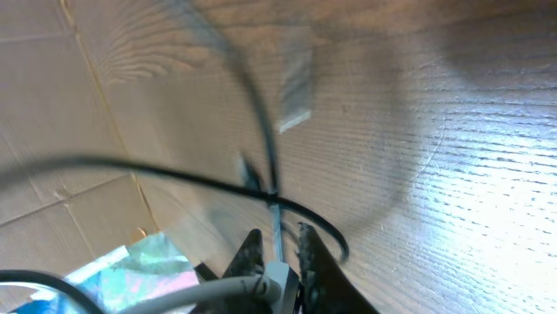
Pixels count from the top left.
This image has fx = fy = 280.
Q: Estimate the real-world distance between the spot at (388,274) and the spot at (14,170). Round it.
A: Best guess: 83 centimeters.
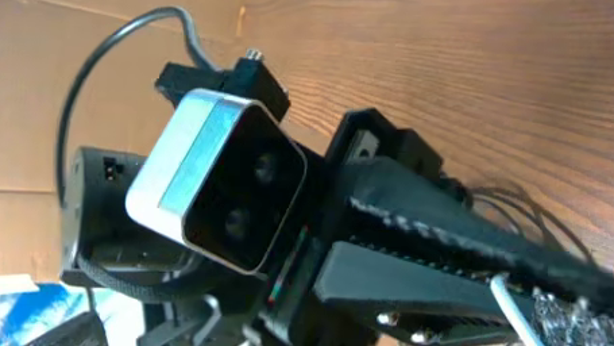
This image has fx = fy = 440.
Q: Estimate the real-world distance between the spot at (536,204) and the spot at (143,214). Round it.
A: Best guess: 37 centimeters.
